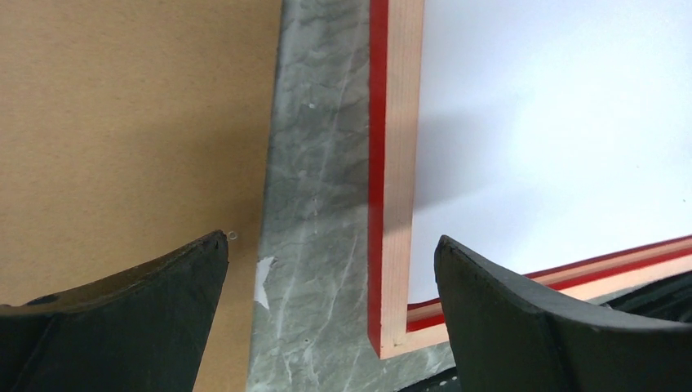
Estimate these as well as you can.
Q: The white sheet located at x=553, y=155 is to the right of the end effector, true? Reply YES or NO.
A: YES
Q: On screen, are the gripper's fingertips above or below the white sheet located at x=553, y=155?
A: below
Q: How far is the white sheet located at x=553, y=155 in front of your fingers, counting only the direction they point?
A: roughly 3.2in
